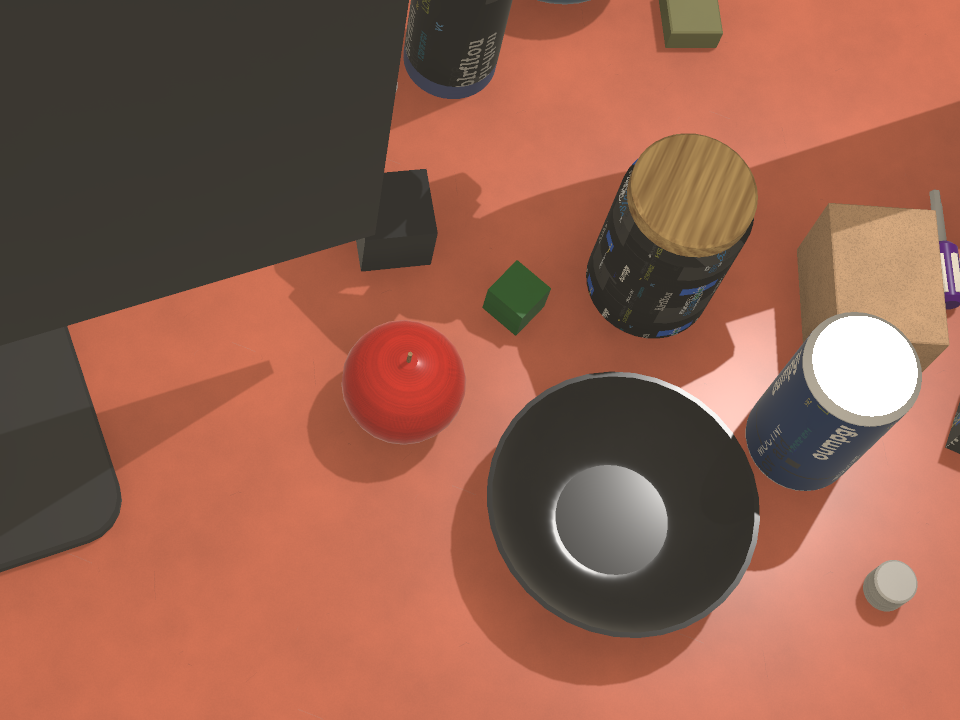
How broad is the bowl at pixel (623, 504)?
154 mm

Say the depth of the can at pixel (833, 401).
879 mm

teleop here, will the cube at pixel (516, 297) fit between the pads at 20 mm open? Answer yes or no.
No

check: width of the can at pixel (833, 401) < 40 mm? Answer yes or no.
No

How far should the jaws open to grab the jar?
74 mm

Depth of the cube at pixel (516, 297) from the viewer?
984 mm

